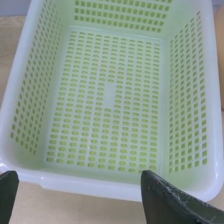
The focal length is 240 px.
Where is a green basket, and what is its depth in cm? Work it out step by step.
Position in the image: (217, 111)
Edges: (2, 100), (220, 100)
Size in pixels = 220 - 2 = 218 px
Physical size: about 27.0 cm
Depth = focal length * physical size / size in pixels = 240 * 27.0 / 218 = 29.7 cm
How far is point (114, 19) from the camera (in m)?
0.436
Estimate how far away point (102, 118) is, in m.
0.390
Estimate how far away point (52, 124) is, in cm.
38.2
